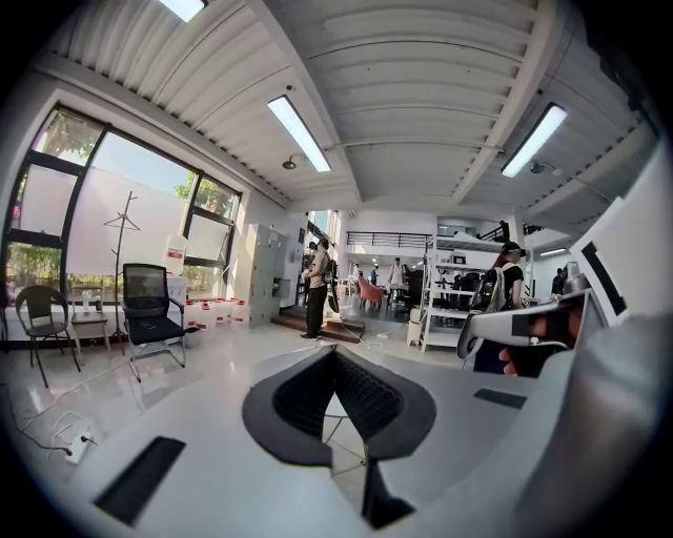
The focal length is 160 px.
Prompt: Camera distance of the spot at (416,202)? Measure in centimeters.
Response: 281.0 centimeters.

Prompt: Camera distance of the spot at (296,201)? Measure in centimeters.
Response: 374.8 centimeters.

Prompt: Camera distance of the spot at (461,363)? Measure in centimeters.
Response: 169.4 centimeters.

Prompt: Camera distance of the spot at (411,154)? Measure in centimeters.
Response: 181.0 centimeters.

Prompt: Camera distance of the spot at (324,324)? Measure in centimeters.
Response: 292.8 centimeters.

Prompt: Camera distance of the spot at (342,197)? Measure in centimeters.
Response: 332.3 centimeters.

